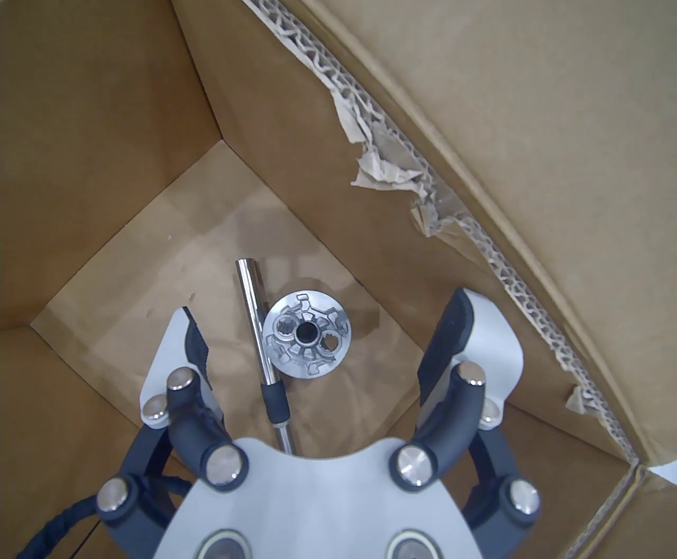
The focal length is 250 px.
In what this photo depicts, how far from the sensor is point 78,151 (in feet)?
0.377

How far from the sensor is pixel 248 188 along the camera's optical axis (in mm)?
206

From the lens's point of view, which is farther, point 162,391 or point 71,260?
point 71,260

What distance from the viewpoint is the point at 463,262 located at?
3.74 inches

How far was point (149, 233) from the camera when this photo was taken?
19.5 cm

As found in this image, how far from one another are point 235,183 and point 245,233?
0.041 m

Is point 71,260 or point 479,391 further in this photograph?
point 71,260

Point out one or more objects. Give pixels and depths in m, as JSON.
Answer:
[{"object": "round metal disc", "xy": [306, 333], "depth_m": 0.179}, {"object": "shiny metal rod", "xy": [258, 328], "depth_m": 0.189}]

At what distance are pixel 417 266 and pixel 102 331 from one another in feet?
0.759

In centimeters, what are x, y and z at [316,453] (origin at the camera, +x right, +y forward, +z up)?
(-1.3, 21.7, -14.7)

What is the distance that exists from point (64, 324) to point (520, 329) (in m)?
0.292

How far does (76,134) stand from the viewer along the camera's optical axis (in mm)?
108

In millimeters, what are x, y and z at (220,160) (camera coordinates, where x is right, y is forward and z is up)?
(-90, 202, 95)

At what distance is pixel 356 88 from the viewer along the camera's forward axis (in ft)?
0.222

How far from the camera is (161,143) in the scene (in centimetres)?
15.4

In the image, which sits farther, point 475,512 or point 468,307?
point 468,307

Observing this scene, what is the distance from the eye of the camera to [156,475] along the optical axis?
7.0 cm

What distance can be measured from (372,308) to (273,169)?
0.446 feet
